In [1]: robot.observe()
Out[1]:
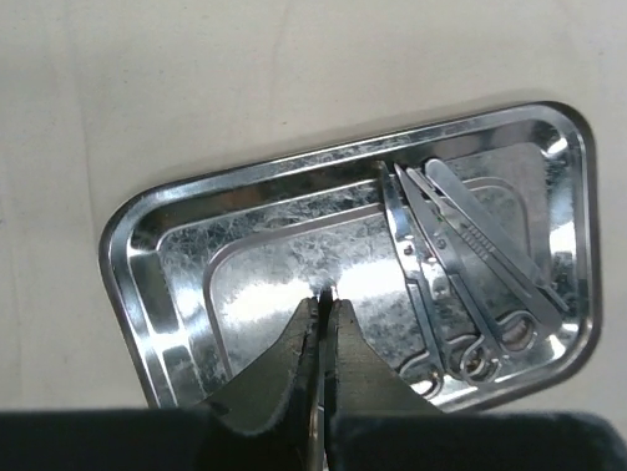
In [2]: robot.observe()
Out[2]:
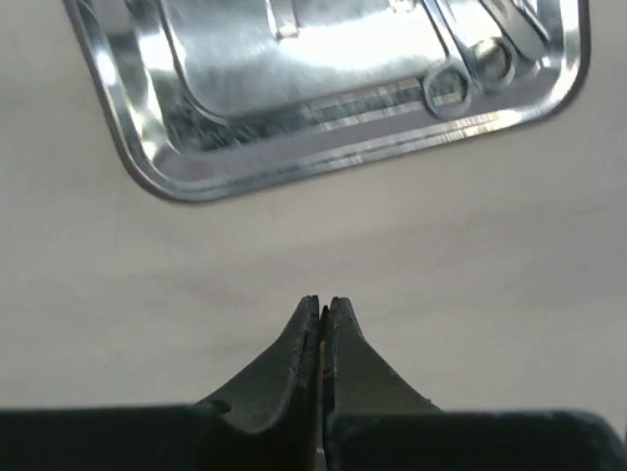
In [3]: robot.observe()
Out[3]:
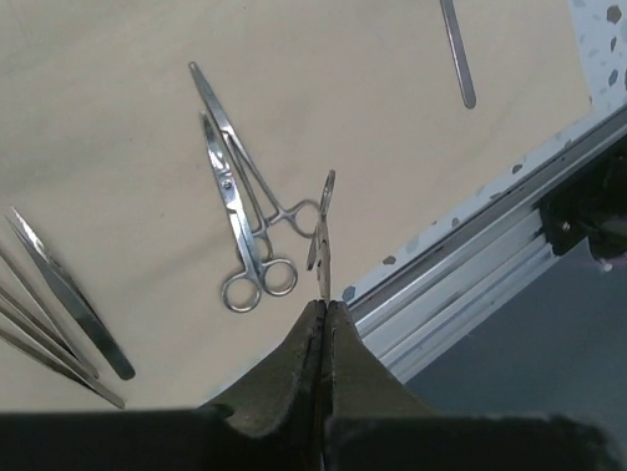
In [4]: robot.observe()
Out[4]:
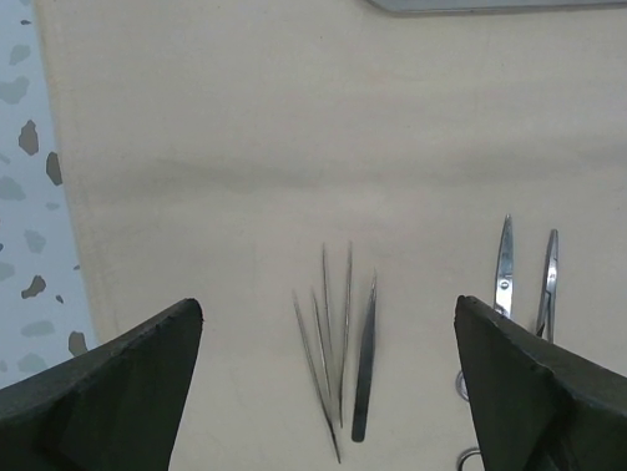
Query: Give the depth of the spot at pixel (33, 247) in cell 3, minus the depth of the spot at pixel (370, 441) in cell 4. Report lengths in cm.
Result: -7.0 cm
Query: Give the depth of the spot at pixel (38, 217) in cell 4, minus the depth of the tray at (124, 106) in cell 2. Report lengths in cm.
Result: 7.5 cm
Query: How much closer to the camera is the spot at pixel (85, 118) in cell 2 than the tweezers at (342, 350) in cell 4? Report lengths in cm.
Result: 9.0 cm
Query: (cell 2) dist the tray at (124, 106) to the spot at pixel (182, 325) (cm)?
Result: 12.3 cm
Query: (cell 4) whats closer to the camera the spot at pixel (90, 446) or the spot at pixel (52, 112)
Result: the spot at pixel (90, 446)
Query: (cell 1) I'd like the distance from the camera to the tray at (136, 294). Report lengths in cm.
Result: 22.8 cm
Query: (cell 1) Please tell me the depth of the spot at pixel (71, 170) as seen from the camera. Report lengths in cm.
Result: 21.2 cm
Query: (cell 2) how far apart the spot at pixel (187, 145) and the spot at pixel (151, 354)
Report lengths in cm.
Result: 12.3 cm
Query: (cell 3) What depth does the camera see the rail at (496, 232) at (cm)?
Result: 43.5 cm
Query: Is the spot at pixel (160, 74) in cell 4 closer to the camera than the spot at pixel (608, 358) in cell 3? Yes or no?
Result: yes
